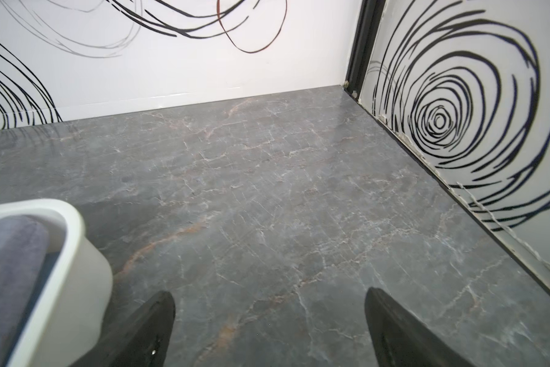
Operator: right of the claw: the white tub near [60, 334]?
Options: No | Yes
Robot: No
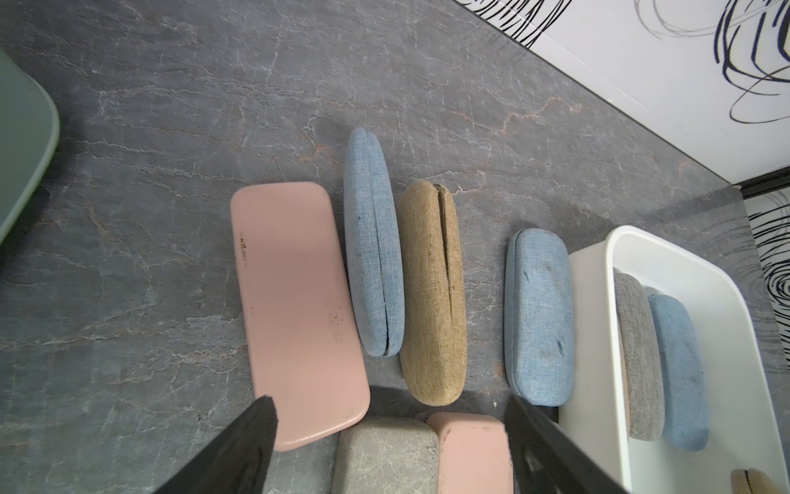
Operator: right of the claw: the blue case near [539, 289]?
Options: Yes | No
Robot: Yes
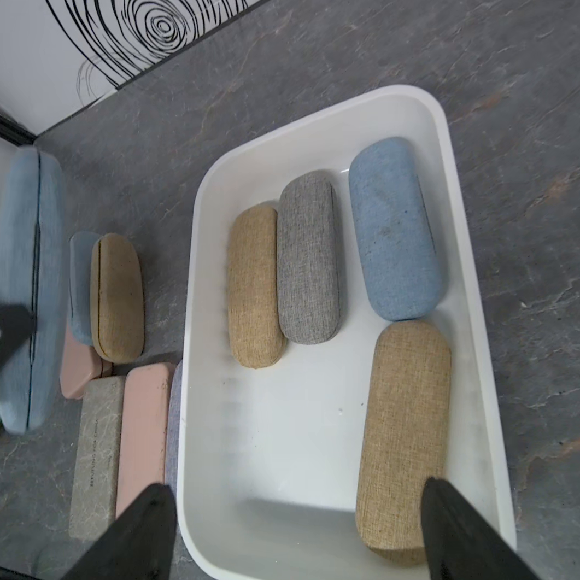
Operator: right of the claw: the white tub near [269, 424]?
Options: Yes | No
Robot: No
